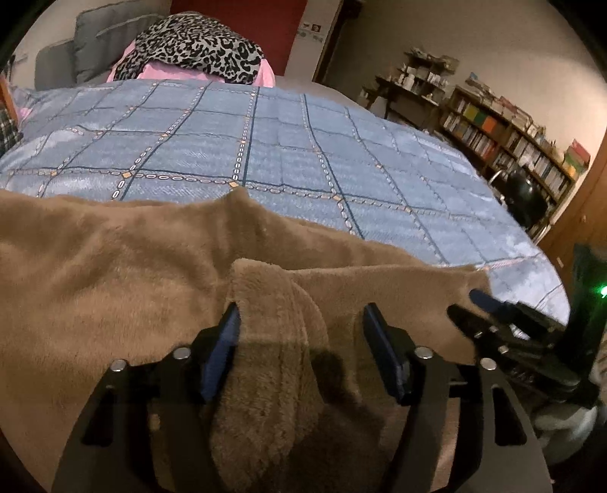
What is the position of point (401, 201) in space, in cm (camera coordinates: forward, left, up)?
(34.6, -16.2, 7.8)

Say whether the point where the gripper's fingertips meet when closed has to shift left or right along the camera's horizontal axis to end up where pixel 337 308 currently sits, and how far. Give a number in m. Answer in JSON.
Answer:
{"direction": "right", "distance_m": 0.021}

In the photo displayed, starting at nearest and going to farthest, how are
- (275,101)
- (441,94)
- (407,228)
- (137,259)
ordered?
(137,259) < (407,228) < (275,101) < (441,94)

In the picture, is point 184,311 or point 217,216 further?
point 217,216

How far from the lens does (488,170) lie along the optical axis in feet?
5.257

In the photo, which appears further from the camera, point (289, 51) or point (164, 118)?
point (289, 51)

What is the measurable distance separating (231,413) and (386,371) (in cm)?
6.3

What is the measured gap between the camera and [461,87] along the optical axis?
5.211 feet

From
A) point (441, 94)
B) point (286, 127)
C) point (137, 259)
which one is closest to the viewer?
point (137, 259)

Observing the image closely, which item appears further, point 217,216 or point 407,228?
point 407,228

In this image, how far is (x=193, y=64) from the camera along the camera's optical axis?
613mm

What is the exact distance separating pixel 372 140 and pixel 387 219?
33.4cm

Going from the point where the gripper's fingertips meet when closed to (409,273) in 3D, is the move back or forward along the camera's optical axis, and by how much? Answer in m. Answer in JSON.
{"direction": "forward", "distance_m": 0.026}

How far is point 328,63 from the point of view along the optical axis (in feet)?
12.343

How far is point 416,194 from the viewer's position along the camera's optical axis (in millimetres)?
387

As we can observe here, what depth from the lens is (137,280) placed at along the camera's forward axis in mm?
118

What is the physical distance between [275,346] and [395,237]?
0.736 ft

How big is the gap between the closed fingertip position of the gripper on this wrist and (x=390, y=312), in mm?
59

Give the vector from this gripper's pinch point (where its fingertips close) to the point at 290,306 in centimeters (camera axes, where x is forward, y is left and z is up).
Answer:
(-2.3, 0.5, 0.8)

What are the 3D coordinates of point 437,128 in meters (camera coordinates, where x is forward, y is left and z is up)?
(2.080, -1.583, 1.399)

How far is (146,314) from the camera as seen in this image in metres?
0.112

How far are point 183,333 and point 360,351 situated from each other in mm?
100

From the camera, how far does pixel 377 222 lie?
0.921 feet

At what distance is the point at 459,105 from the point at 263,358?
2922 millimetres

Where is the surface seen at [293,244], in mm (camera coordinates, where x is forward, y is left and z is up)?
(163, 5, 4)

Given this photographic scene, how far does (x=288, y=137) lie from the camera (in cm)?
38.3

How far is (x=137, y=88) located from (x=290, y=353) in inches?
24.88
